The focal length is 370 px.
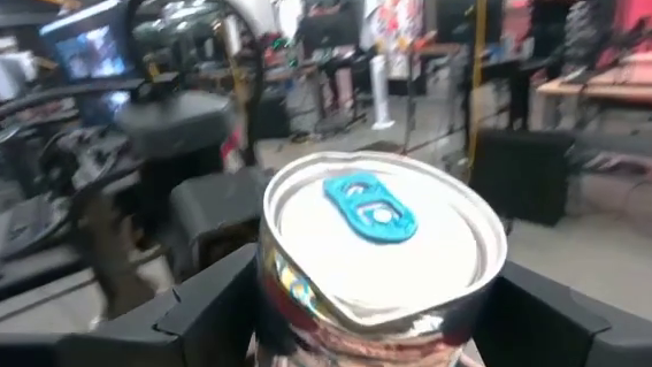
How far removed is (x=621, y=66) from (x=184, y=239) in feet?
10.425

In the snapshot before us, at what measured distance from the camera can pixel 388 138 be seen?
14.787ft

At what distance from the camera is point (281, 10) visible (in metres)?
4.717

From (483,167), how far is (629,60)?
116.3 centimetres

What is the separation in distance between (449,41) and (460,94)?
46.3 centimetres

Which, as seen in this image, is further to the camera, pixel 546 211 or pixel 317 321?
pixel 546 211

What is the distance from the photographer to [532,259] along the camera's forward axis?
217.0 centimetres

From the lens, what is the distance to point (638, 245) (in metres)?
2.150

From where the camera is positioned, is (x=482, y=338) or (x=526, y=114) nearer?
(x=482, y=338)

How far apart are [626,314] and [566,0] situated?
343.7 cm

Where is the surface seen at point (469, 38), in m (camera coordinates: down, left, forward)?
(-1.081, -1.073, 2.792)

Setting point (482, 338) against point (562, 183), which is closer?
point (482, 338)

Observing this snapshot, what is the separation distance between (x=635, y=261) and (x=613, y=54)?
59.19 inches

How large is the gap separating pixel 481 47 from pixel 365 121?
2248 millimetres

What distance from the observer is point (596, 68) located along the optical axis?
2.631 m

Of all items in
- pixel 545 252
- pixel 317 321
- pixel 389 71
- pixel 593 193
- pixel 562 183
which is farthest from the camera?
pixel 389 71

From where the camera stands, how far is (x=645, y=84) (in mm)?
2068

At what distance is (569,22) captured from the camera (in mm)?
2720

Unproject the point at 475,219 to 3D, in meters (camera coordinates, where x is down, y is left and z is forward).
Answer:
(0.008, -0.034, 0.085)

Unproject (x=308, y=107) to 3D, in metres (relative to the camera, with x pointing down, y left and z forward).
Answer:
(-1.013, 0.233, 5.019)

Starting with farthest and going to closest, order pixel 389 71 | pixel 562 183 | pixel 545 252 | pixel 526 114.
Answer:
pixel 389 71 → pixel 526 114 → pixel 562 183 → pixel 545 252

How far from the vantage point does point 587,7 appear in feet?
8.836

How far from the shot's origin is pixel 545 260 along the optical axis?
84.35 inches
